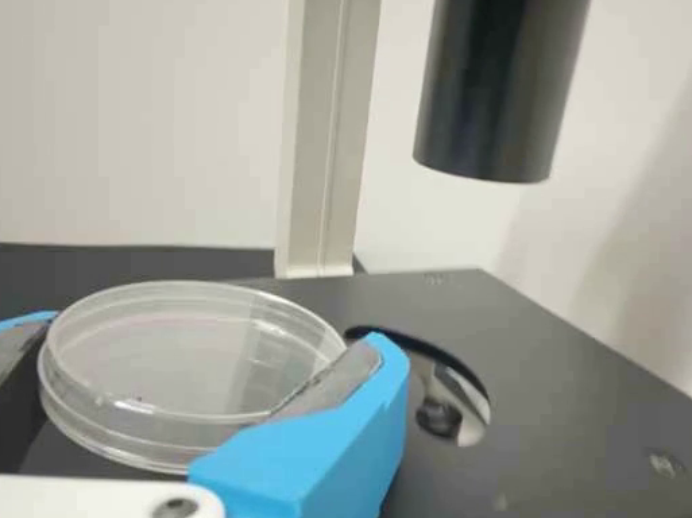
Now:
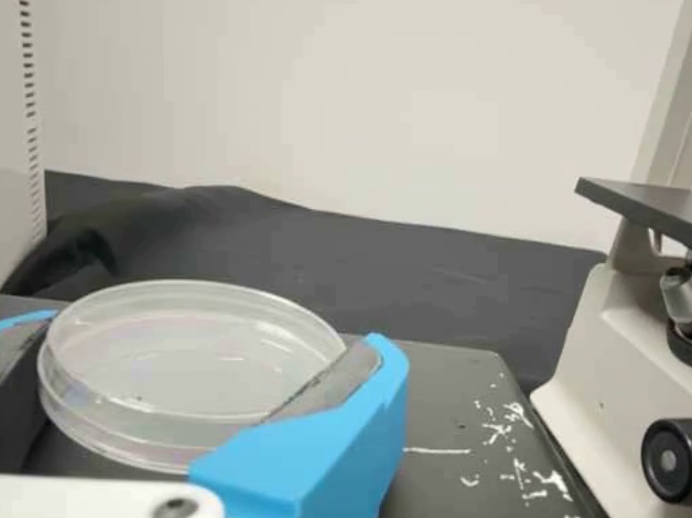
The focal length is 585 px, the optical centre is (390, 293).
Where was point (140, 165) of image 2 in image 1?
out of view
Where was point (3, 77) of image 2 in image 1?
out of view
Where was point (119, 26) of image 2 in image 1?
out of view
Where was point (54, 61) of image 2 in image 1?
out of view
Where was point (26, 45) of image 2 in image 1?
out of view
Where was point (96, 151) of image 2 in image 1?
out of view
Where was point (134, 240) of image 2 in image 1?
out of view
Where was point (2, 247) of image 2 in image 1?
out of view
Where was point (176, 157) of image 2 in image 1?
out of view
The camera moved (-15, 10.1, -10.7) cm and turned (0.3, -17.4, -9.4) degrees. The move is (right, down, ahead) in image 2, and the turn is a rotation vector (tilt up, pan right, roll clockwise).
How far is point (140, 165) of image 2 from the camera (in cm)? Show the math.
Match in image 1: out of view, so can't triangulate
Depth ≈ 99.1 cm
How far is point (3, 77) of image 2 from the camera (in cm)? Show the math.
Match in image 1: out of view, so can't triangulate
Depth ≈ 46.1 cm
